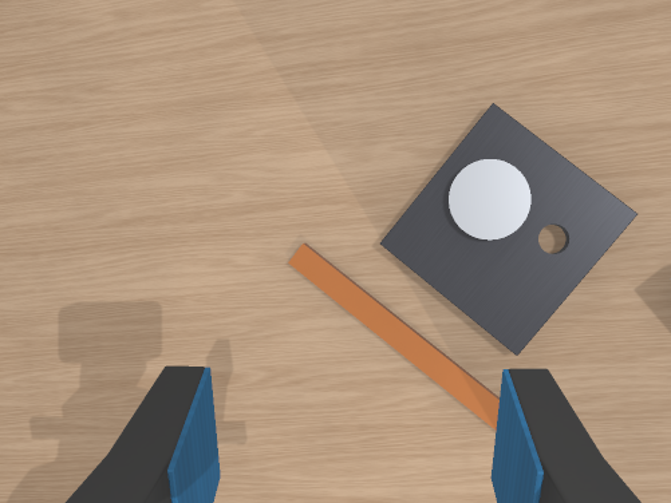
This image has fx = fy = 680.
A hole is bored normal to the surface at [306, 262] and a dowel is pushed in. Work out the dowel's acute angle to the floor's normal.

approx. 0°

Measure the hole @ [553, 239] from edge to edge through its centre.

approx. 18 millimetres

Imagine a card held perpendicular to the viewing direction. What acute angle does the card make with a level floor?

approx. 12°

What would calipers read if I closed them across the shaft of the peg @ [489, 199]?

approx. 48 millimetres

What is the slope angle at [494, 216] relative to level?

approx. 0°

